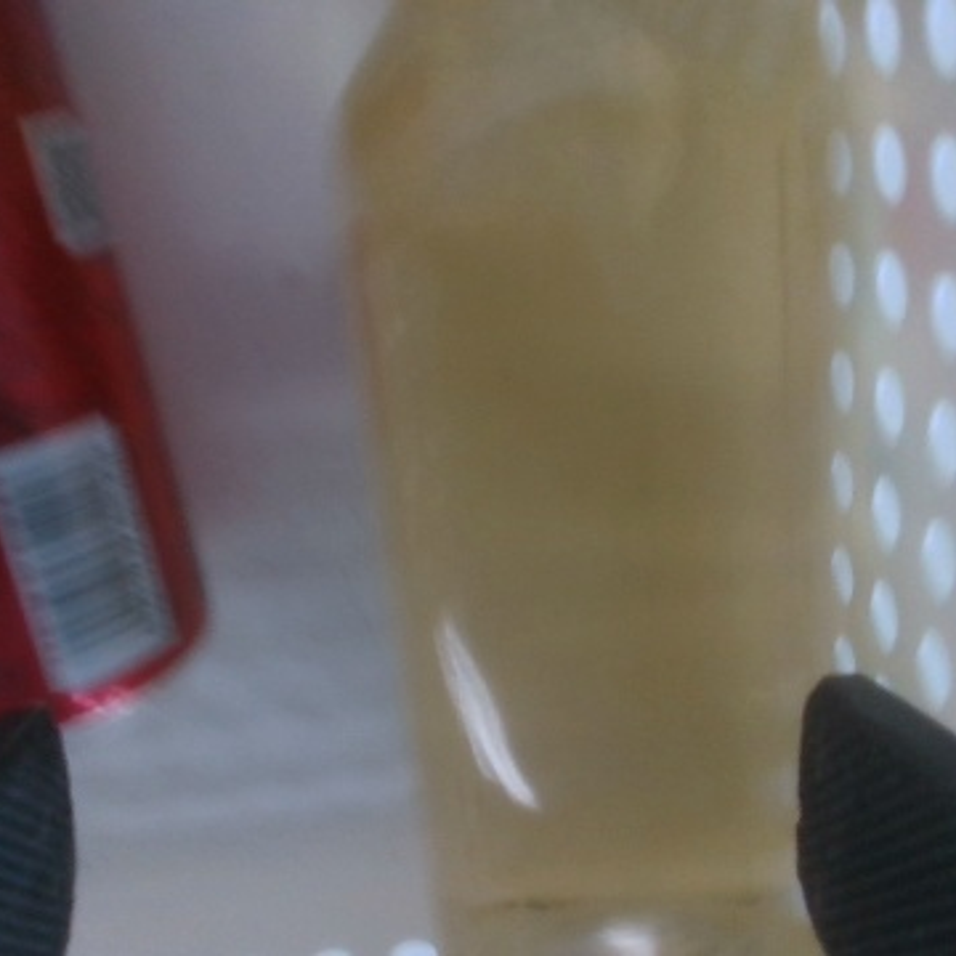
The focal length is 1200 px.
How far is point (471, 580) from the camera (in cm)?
22.8
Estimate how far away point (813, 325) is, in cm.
21.2
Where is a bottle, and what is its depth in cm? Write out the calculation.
Pixel: (580, 142)
Edges: (384, 480), (822, 472)
Span in the image = sqrt((822 - 384)^2 + (480 - 472)^2) = 438 px
Actual span: about 8.0 cm
Distance = focal length * actual span / span in the image = 1200 * 8.0 / 438 = 21.9 cm
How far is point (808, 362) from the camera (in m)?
0.21
